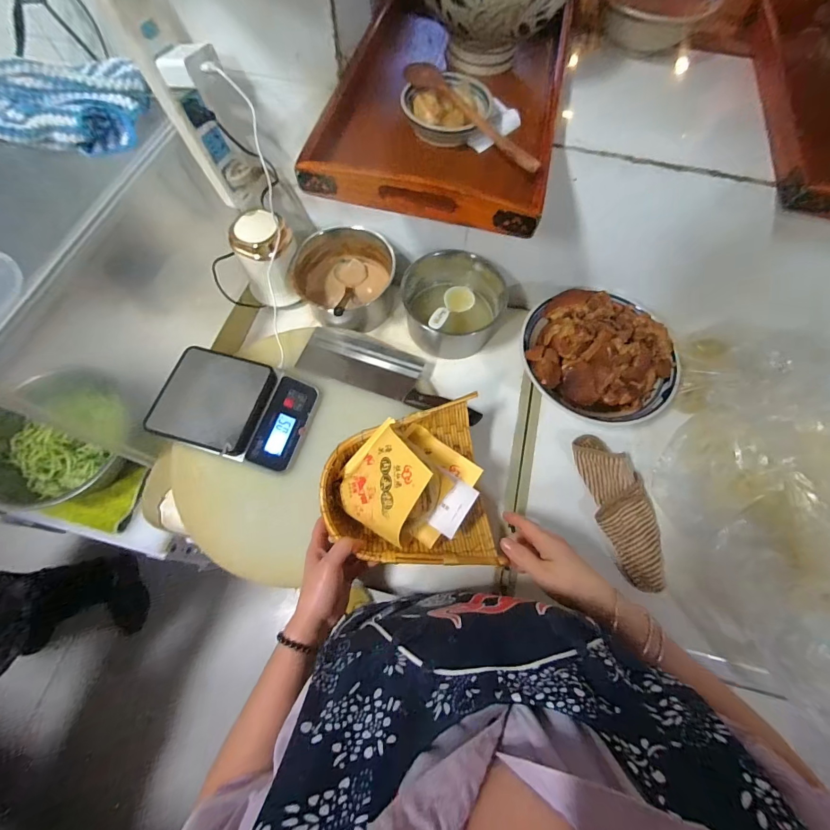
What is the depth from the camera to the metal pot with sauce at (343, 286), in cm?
68.2
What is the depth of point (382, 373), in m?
0.624
